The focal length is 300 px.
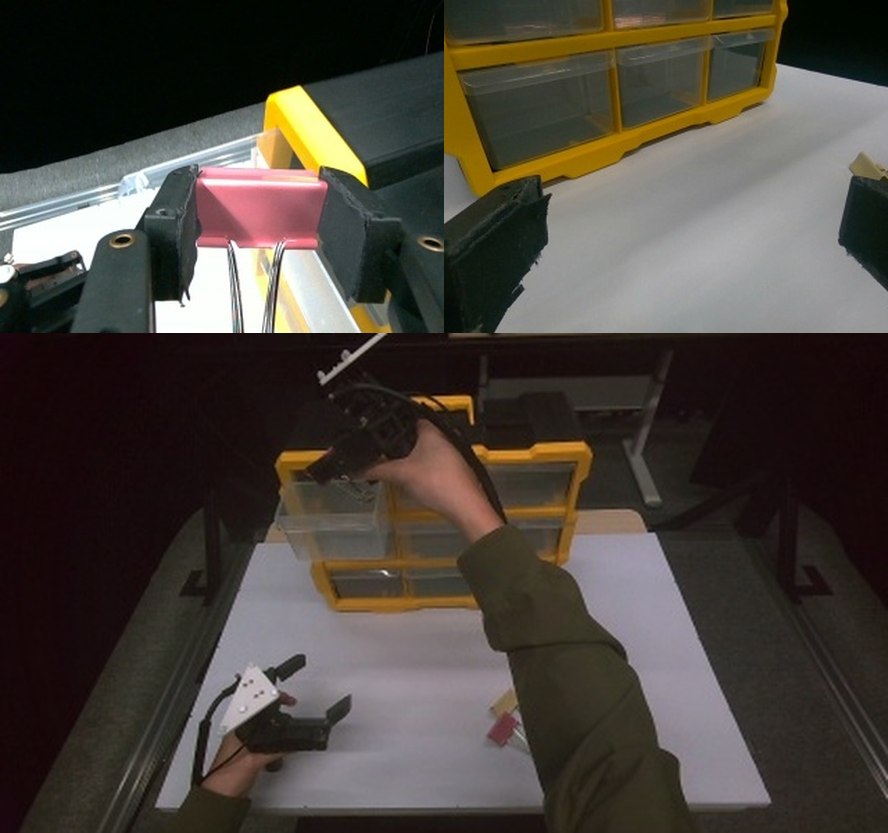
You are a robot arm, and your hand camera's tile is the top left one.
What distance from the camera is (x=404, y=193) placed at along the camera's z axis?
12.7 cm

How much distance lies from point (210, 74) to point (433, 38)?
2.803 ft

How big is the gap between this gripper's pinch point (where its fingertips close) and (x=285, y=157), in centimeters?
8.0

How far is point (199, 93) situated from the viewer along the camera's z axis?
117.4cm

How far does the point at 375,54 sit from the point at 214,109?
71.5 cm

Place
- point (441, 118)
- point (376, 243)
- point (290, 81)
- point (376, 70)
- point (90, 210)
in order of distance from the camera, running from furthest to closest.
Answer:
1. point (290, 81)
2. point (90, 210)
3. point (376, 70)
4. point (441, 118)
5. point (376, 243)

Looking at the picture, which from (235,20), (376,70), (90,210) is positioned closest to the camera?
(376,70)

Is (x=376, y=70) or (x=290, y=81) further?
(x=290, y=81)

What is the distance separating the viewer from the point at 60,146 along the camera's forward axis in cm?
118.7

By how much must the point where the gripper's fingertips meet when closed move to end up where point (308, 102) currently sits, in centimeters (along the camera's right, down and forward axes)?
(3.3, -3.9, 4.1)

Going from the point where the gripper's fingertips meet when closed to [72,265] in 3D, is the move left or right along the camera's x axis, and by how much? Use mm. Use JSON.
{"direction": "left", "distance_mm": 166}

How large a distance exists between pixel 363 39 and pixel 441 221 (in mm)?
1256

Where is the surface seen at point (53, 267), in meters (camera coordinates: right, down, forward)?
(-0.168, 0.101, 0.303)

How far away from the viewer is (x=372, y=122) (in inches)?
5.59

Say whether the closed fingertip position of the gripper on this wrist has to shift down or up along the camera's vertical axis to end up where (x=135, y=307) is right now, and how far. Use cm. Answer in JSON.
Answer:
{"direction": "down", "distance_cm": 1.6}

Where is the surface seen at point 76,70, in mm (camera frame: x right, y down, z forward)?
(-453, -302, 949)

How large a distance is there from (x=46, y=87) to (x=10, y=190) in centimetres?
55.6

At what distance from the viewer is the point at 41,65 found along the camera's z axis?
902mm

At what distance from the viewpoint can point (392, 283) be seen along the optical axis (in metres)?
0.069

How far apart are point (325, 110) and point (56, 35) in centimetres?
92.9

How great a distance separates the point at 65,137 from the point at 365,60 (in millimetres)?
1256

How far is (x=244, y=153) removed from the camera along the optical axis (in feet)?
0.559

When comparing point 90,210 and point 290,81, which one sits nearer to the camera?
point 90,210

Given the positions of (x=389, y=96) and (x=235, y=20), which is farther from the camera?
(x=235, y=20)

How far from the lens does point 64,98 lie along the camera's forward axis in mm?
1019

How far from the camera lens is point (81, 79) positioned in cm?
98.0

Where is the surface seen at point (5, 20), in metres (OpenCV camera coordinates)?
(-0.553, -0.376, 0.781)
